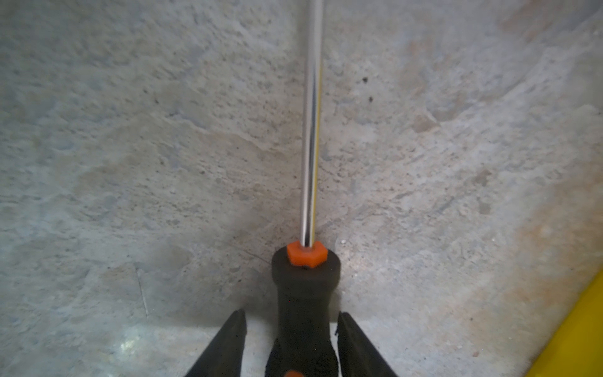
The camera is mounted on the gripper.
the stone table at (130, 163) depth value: 7.5 centimetres
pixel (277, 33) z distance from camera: 6.6 centimetres
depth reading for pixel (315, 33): 6.7 centimetres
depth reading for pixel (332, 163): 7.9 centimetres
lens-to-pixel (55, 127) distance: 7.0 centimetres
